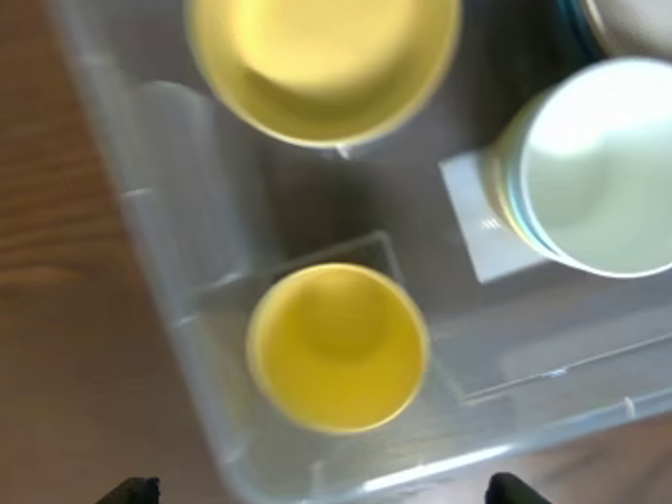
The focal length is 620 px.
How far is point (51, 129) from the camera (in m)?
0.358
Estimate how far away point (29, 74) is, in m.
0.353
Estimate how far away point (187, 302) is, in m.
0.232
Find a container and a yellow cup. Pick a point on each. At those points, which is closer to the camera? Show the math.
Container: at (572, 352), depth ≈ 35.6 cm
Yellow cup: at (325, 25), depth ≈ 31.1 cm
Comparison: 31.1 < 35.6
Answer: yellow cup
